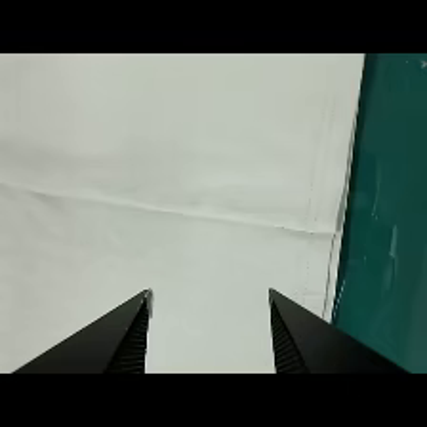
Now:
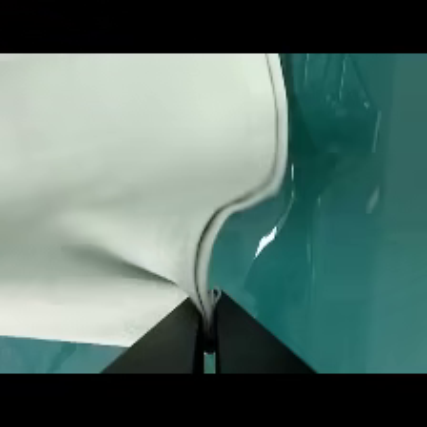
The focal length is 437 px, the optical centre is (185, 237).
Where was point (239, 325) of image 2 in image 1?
on the gripper
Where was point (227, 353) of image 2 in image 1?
on the gripper
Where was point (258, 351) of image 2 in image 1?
on the gripper
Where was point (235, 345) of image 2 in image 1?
on the gripper
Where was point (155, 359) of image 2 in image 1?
on the gripper
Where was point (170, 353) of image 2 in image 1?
on the gripper
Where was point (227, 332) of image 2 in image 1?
on the gripper
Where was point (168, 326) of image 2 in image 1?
on the gripper
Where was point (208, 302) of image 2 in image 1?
on the gripper
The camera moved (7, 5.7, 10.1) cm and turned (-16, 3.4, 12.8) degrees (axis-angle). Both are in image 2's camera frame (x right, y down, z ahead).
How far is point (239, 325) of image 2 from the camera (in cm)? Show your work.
Match in image 1: it moves with the camera, so can't triangulate
Depth ≈ 13.4 cm
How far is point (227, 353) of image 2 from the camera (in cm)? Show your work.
Match in image 1: it moves with the camera, so can't triangulate
Depth ≈ 12.1 cm
